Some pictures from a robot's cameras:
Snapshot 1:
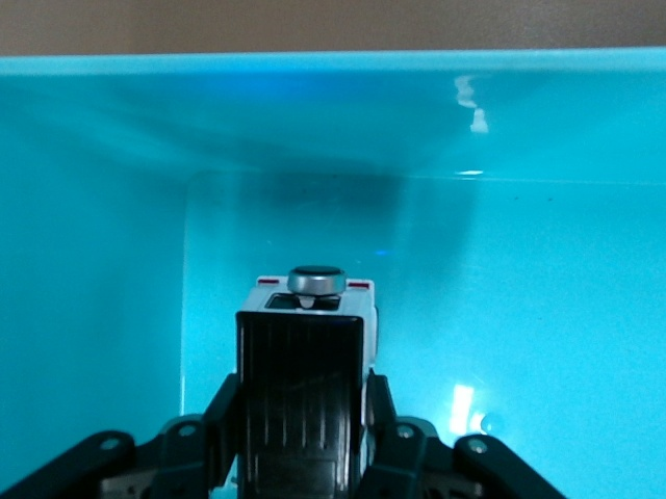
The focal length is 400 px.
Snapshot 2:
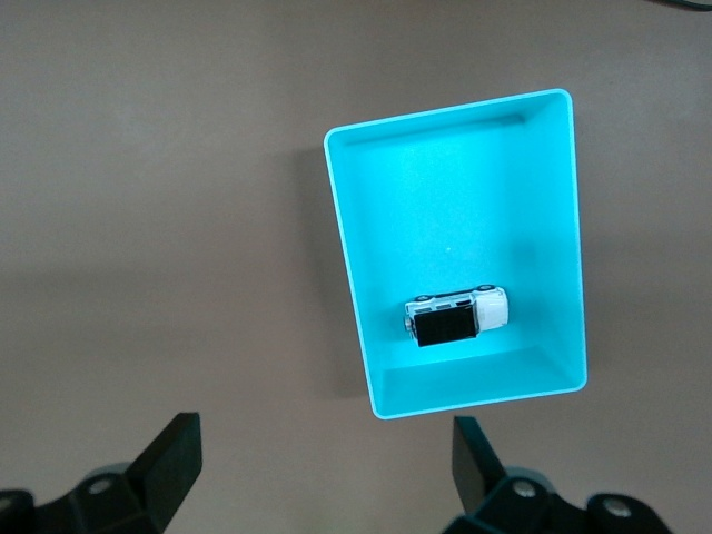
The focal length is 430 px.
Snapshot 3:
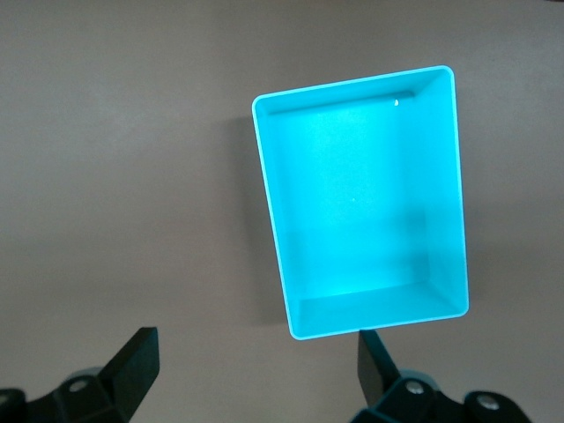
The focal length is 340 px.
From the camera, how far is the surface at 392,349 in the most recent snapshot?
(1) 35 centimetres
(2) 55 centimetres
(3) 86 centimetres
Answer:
2
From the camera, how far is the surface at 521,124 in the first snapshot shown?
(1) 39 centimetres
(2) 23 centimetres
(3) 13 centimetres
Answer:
3
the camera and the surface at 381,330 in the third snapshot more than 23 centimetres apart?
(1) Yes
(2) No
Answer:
1
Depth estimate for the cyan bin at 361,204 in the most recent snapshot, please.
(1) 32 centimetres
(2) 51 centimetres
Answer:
2
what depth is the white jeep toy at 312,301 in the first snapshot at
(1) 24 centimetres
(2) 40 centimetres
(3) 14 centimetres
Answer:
3
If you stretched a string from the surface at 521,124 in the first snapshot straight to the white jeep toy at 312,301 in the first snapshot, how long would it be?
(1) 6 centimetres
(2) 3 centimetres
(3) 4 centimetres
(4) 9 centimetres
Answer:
4
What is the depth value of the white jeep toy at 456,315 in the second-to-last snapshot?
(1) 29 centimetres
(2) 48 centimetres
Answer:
2
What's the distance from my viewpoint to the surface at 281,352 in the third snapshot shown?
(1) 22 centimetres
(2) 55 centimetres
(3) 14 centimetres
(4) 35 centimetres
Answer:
2
